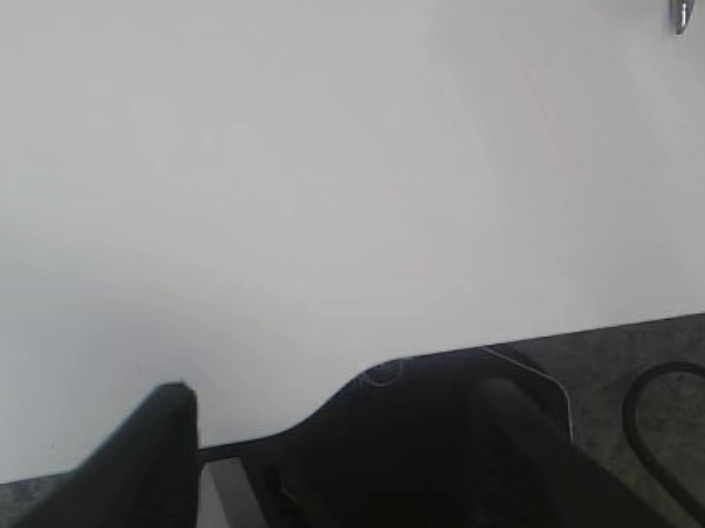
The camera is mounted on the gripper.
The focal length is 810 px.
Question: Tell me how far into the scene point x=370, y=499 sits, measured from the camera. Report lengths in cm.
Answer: roughly 81.6 centimeters

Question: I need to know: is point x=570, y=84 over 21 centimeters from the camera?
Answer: yes

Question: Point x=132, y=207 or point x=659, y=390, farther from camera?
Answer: point x=659, y=390

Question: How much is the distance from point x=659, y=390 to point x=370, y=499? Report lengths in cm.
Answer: roughly 88.3 centimeters

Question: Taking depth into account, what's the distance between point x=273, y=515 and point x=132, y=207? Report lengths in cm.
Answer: roughly 61.0 centimeters

